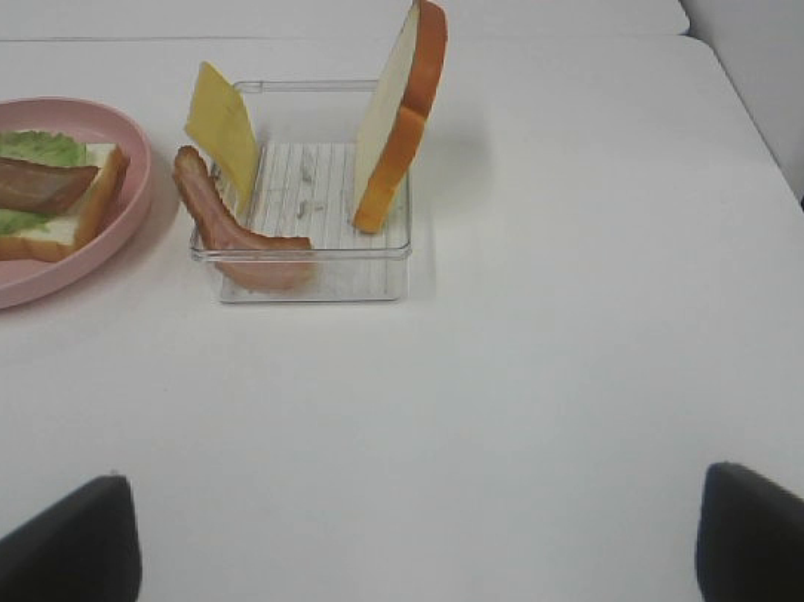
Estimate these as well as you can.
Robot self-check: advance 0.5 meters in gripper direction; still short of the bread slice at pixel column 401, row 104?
No
